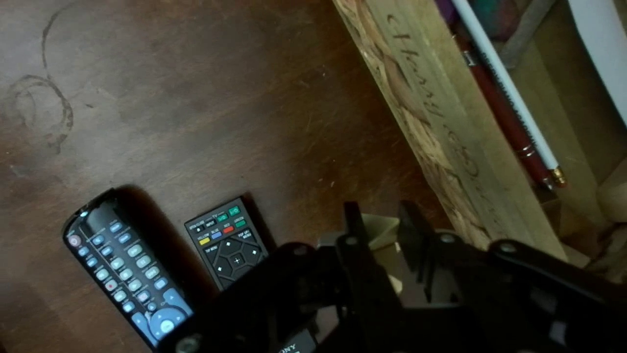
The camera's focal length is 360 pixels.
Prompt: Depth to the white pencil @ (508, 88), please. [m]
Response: Approximately 0.237 m.

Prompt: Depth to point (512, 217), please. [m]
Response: Approximately 0.162 m.

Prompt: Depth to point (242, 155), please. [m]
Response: Approximately 0.266 m.

